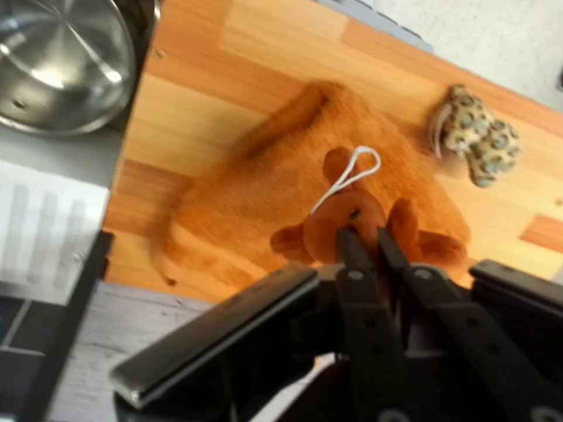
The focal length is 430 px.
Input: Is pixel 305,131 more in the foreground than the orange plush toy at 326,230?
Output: no
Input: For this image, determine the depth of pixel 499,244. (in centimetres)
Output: 37.9 cm or so.
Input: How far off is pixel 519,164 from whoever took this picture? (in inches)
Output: About 13.2 in from the camera.
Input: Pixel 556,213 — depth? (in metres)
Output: It's about 0.366 m away.
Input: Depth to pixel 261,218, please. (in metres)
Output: Close to 0.302 m.
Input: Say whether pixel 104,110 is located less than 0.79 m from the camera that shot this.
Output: yes
